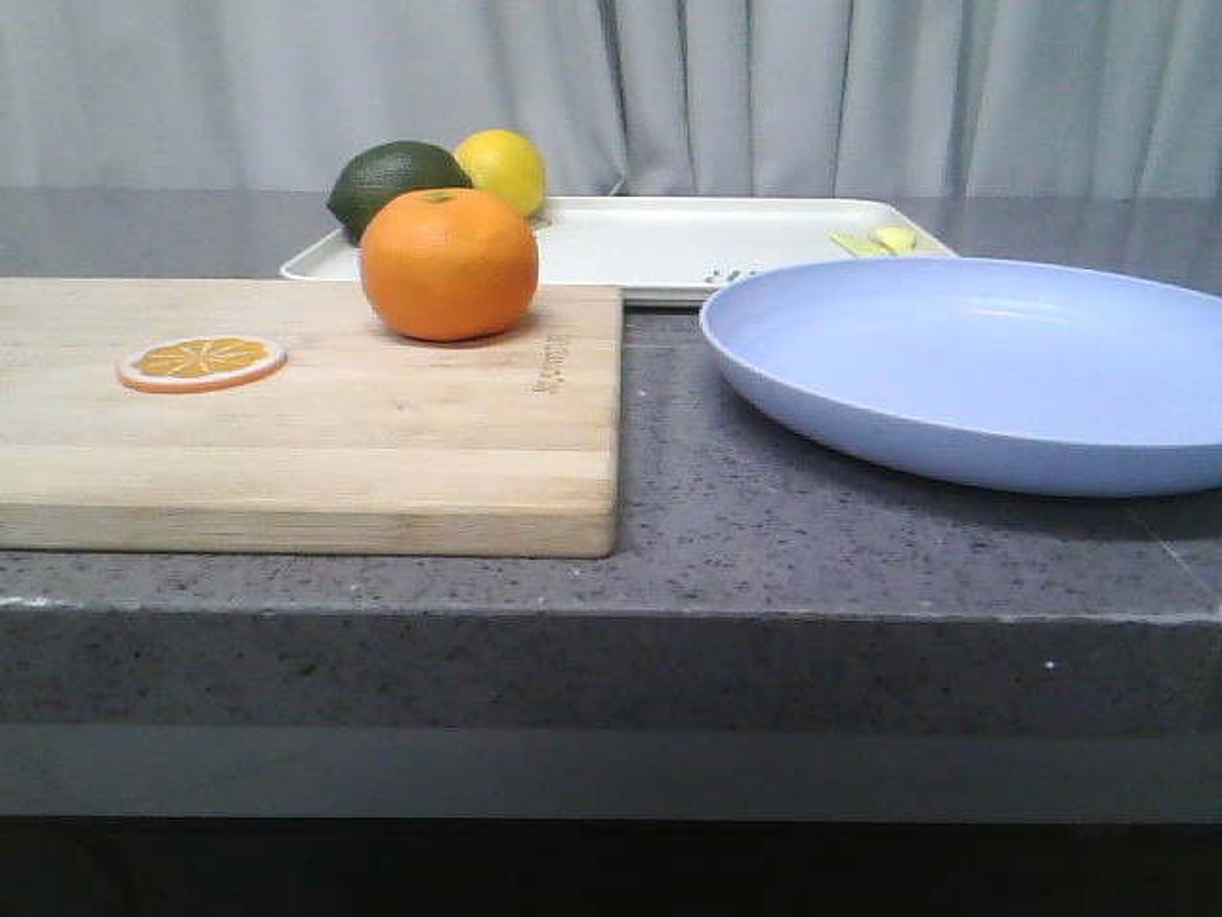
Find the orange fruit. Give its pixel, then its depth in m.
(440, 264), 0.362 m
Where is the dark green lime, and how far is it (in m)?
(379, 174), 0.584 m
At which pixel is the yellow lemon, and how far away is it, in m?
(499, 163), 0.639 m
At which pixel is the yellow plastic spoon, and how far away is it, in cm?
(896, 239), 60.2 cm
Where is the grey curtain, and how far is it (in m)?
(615, 98), 0.798 m
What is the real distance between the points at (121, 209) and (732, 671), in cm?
80.2
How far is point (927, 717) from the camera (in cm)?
25.4
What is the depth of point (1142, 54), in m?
0.82
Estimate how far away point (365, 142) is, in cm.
83.4
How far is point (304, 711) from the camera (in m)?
0.26
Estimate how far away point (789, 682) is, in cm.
25.0
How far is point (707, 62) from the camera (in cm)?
78.0
